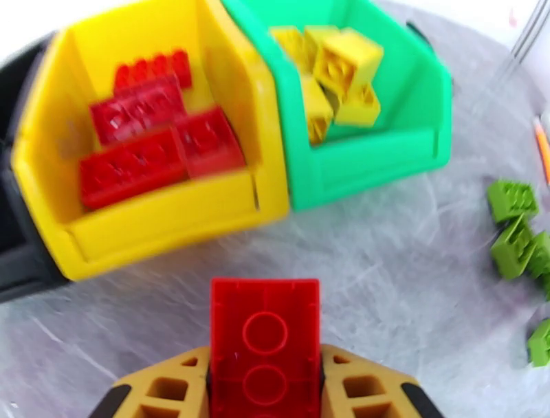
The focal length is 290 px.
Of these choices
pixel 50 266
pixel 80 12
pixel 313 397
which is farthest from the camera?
pixel 80 12

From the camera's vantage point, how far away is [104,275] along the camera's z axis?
5.82 inches

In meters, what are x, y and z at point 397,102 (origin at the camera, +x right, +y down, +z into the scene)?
(0.095, -0.083, 0.184)

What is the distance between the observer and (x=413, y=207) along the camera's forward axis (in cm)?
18.1

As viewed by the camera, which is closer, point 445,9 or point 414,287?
point 414,287

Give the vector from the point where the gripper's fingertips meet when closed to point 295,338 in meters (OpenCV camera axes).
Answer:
(0.005, -0.014, -0.015)

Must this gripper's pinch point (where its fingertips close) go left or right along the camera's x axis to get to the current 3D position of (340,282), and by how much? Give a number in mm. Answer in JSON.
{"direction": "right", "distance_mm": 39}

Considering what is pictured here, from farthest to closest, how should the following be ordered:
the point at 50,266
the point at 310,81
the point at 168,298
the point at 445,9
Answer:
1. the point at 445,9
2. the point at 310,81
3. the point at 168,298
4. the point at 50,266

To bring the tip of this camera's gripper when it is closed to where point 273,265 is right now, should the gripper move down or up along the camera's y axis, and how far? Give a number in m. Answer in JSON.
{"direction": "up", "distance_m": 0.021}

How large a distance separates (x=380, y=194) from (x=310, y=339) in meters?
0.135

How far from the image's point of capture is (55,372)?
0.118 m

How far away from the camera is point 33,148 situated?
0.091 m

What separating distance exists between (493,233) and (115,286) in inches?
10.95

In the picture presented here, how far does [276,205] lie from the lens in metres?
0.133

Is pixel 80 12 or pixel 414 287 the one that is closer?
pixel 414 287

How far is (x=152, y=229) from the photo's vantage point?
120 millimetres

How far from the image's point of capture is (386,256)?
16.6 cm

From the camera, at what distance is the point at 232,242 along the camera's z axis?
16.3 cm

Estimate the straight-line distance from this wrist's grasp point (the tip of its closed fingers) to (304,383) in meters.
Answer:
0.022

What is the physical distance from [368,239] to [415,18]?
40.1cm

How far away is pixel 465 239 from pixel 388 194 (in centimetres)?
7.3

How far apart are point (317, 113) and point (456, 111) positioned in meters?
0.189

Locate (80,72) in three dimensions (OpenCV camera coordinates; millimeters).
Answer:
(-142, -109, 161)

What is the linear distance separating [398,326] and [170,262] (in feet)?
0.453

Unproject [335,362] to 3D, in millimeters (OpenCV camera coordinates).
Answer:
(20, 44, 76)

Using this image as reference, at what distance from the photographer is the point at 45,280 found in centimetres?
10.8
